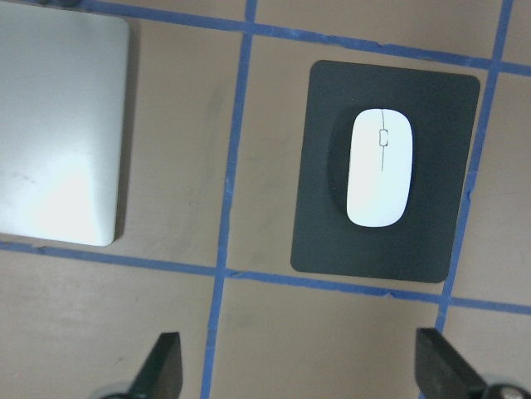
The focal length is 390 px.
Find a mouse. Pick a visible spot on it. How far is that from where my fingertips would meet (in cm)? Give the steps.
Where the fingertips would meet: pixel (295, 338), depth: about 16.0 cm
Mouse: pixel (380, 162), depth: about 35.7 cm
Ahead = object depth - fingertip depth = 35.7 - 16.0 = 19.7 cm
Right of the fingertips: about 9.3 cm
Down from the fingertips: about -9.2 cm
Distance = sqrt(ahead^2 + right^2 + down^2) = sqrt(19.7^2 + 9.3^2 + (-9.2)^2) = 23.6 cm
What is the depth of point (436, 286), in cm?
40.4
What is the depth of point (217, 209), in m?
0.386
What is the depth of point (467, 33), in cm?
36.6
